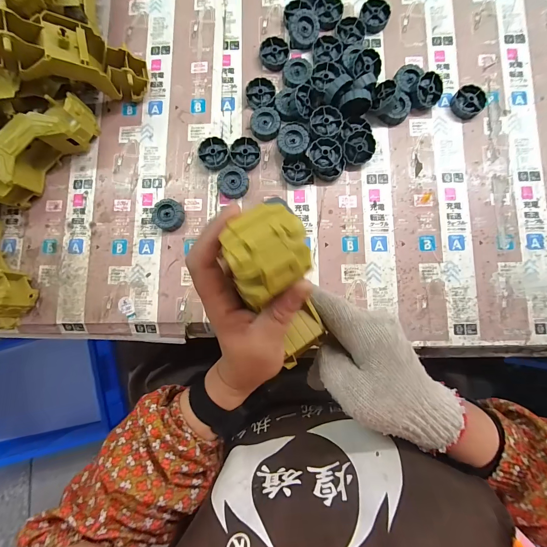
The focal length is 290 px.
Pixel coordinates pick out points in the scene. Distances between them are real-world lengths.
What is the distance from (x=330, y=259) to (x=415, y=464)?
0.716ft

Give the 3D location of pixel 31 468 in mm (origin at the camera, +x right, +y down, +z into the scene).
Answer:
(-934, 751, 1100)

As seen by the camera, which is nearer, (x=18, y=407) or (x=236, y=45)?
(x=236, y=45)

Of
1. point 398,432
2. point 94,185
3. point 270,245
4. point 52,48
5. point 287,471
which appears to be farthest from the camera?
point 94,185

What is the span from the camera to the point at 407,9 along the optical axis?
0.39 meters

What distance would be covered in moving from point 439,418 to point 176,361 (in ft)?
1.11

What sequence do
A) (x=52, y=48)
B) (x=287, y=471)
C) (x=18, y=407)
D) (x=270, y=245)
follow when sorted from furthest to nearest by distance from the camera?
1. (x=18, y=407)
2. (x=52, y=48)
3. (x=287, y=471)
4. (x=270, y=245)

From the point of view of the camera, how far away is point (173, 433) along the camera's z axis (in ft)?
0.82

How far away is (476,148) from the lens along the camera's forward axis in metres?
0.37

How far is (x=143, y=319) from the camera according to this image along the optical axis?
14.23 inches

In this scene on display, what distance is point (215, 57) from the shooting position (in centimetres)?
38.5

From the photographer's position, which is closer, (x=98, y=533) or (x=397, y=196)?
(x=98, y=533)

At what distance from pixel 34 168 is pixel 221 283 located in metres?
0.36

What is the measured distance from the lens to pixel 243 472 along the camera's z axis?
24.7 centimetres

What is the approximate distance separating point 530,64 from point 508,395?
0.94 metres

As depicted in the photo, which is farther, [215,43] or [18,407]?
[18,407]

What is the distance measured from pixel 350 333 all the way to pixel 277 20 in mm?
429

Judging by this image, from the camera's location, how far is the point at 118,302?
364 mm

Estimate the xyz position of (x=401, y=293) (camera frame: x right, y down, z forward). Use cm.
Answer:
(15.8, 2.5, 35.3)

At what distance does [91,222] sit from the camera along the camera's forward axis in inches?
14.86

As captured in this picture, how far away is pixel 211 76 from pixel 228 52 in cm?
4.2

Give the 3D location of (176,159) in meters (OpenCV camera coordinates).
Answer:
(-0.128, -0.150, 0.377)

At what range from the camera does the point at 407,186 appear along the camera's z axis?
14.40 inches
